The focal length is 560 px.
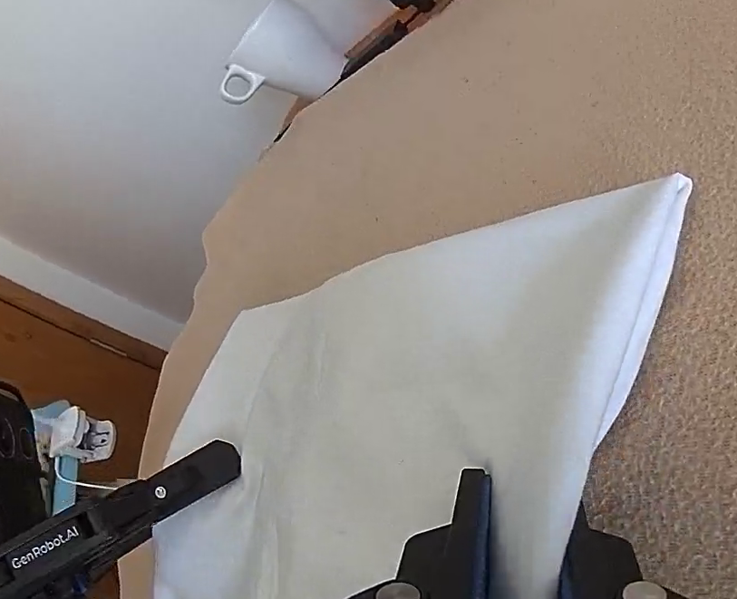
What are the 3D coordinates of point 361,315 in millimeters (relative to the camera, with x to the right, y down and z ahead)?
(-3, 6, 201)

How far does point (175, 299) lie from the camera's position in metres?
1.501

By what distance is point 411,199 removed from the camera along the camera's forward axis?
0.247m

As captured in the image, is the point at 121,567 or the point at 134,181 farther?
the point at 134,181

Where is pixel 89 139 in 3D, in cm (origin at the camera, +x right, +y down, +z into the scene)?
(-47.5, -26.4, 81.5)

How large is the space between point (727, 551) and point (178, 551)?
0.796 ft

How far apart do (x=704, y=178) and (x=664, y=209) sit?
0.062 feet

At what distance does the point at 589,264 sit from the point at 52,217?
53.32 inches

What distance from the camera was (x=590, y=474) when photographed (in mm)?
118

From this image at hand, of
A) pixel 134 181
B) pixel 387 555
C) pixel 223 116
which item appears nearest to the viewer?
pixel 387 555

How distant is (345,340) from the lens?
204 mm

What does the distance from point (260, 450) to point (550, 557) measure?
15.9 cm

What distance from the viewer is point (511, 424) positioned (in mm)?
120

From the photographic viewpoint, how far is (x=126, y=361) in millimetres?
1581

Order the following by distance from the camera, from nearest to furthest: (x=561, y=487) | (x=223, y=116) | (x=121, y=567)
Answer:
(x=561, y=487) < (x=121, y=567) < (x=223, y=116)

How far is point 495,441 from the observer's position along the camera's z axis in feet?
0.400

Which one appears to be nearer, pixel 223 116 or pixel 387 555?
pixel 387 555

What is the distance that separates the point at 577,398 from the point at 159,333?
1.732 metres

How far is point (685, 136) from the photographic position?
136 mm

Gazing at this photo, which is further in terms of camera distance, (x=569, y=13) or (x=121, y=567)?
(x=121, y=567)

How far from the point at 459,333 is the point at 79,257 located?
1.518 metres

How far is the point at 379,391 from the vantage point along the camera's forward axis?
0.173 metres

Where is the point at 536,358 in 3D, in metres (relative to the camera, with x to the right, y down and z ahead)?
(0.039, 0.014, 0.126)
